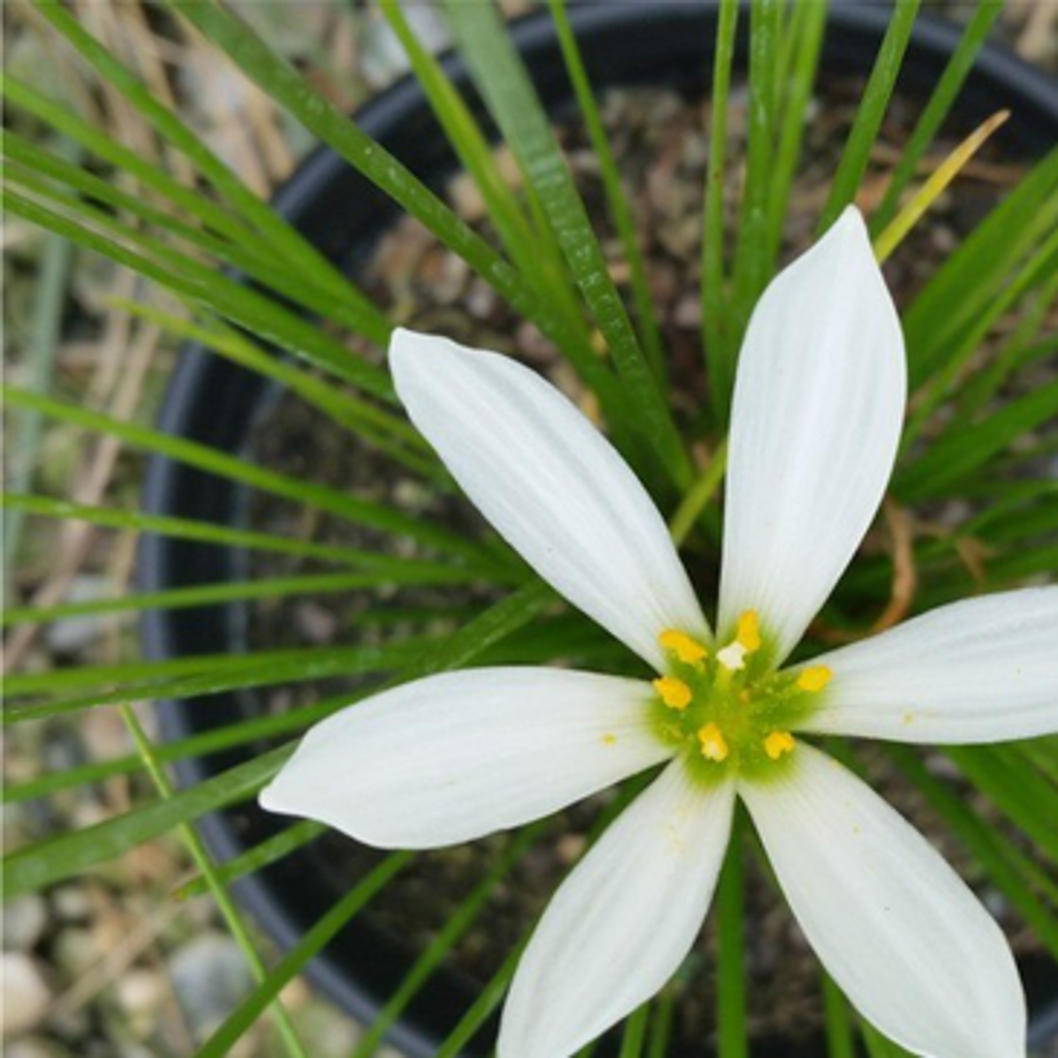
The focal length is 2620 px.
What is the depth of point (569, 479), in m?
0.18
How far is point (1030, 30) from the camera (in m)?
0.31
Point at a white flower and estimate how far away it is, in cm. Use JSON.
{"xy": [731, 688], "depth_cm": 19.0}
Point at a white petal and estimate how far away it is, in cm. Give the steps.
Position in the image: (807, 436)
Edges: (778, 656), (853, 210)
Size in pixels = sqrt((853 - 778)^2 + (656 - 210)^2) = 452 px
Physical size ≈ 3.1 cm
Distance from the camera = focal length * physical size / size in pixels = 2620 * 3.1 / 452 = 18.0 cm
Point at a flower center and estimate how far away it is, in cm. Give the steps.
Position in the image: (731, 702)
Edges: (659, 679), (798, 723)
Size in pixels = sqrt((798 - 659)^2 + (723 - 679)^2) = 146 px
Physical size ≈ 1.1 cm
Distance from the camera = focal length * physical size / size in pixels = 2620 * 1.1 / 146 = 19.7 cm
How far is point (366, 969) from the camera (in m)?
0.26
